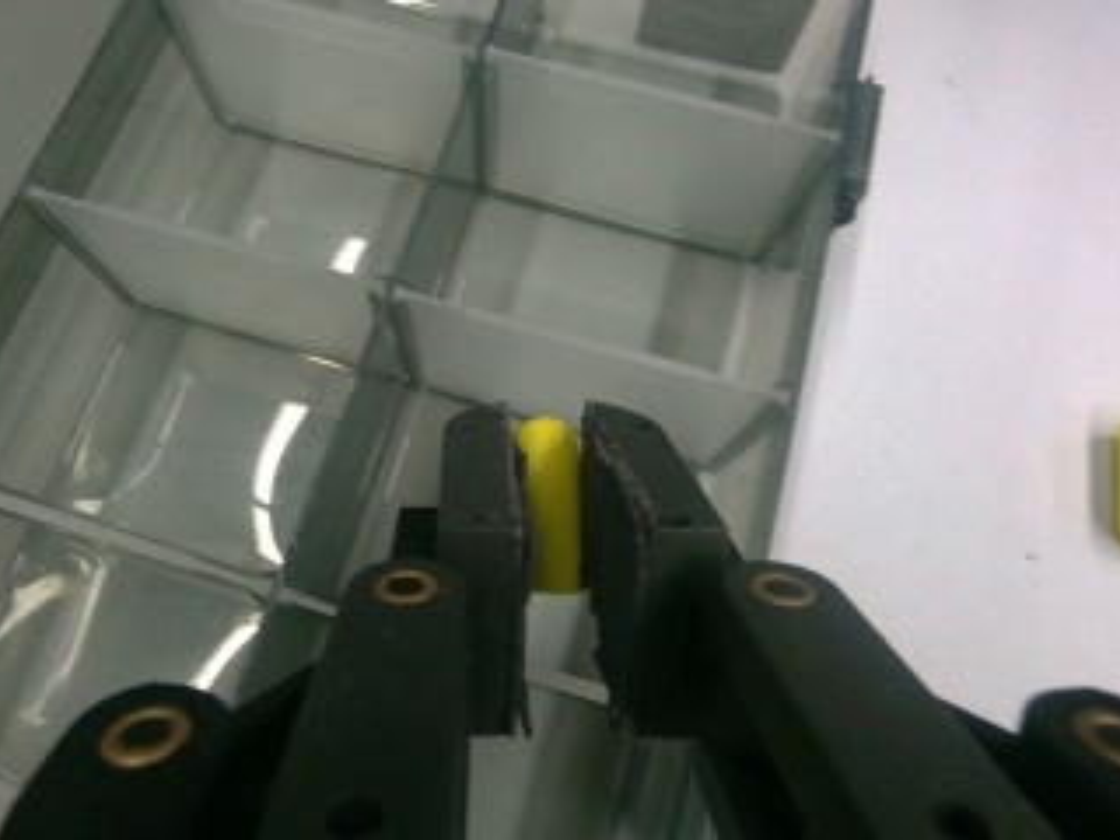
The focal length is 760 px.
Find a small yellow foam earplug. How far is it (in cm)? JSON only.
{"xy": [544, 495], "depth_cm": 9.1}
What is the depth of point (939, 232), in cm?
17.0
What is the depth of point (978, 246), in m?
0.17
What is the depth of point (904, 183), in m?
0.17
